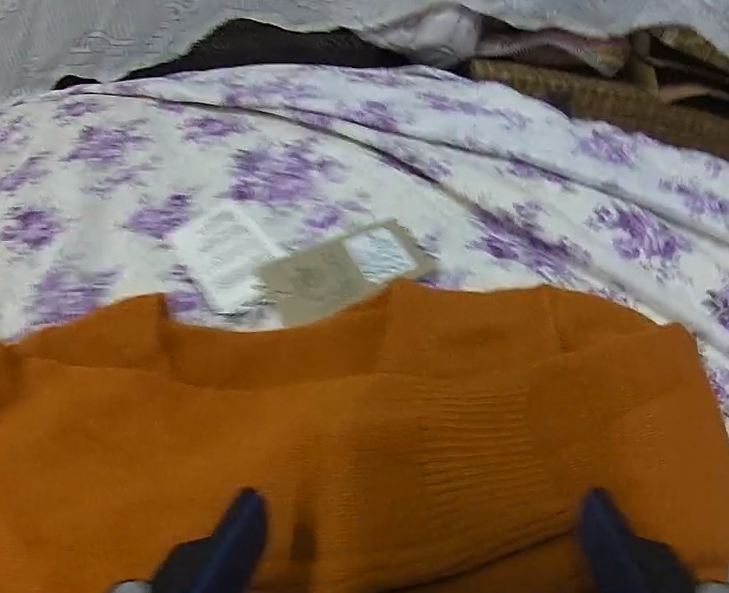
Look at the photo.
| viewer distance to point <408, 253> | 26 centimeters |
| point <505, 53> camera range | 45 centimeters |
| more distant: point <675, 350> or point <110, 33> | point <110, 33> |
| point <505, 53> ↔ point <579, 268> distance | 31 centimeters |
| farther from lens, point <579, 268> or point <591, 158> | point <591, 158> |
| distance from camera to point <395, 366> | 20 centimeters |
